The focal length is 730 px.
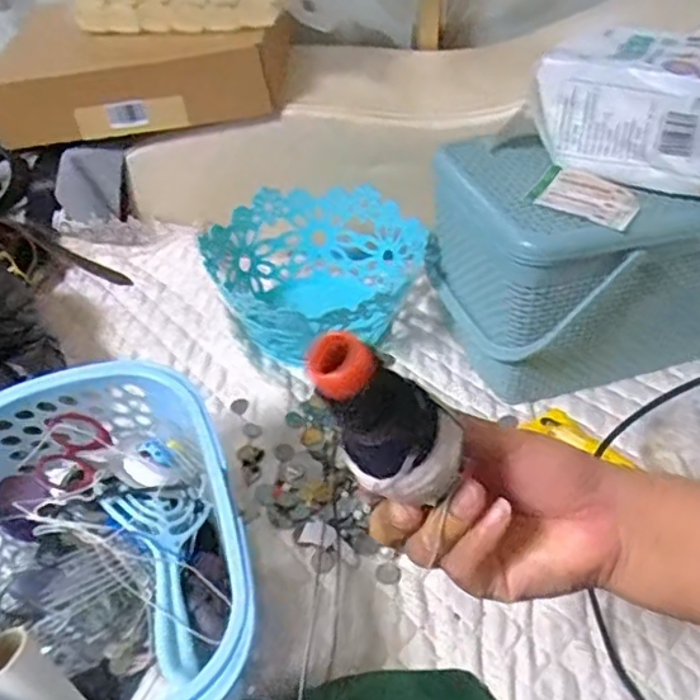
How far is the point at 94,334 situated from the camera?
84.4 cm

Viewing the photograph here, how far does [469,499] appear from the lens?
30.9 centimetres

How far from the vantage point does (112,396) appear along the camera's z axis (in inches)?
22.85

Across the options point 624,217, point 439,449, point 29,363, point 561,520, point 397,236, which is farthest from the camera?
point 397,236

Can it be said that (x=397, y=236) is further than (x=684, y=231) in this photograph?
Yes

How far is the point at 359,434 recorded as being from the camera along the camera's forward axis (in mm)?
273

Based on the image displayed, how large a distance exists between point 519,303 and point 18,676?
0.478m

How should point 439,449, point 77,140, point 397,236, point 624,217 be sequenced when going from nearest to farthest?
point 439,449 < point 624,217 < point 397,236 < point 77,140

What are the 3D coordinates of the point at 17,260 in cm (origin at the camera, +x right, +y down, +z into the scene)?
(-40.9, -11.0, 88.7)

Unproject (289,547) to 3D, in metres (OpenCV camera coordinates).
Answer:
(-0.051, 0.167, 0.615)

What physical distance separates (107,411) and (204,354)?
0.220 metres

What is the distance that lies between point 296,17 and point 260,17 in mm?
42

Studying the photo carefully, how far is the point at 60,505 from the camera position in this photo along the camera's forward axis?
21.90 inches

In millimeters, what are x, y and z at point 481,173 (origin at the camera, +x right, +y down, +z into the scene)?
(123, -165, 688)

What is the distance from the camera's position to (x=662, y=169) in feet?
2.072

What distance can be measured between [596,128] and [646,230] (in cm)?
10.2

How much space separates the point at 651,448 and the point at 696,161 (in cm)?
25.2

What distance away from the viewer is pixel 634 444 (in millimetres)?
678

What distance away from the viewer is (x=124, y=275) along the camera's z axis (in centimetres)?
92.5

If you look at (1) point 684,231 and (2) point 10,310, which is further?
(2) point 10,310

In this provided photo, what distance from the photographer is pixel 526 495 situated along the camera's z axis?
337 mm

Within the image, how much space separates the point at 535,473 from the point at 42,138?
0.812 m

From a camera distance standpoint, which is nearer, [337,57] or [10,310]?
[10,310]
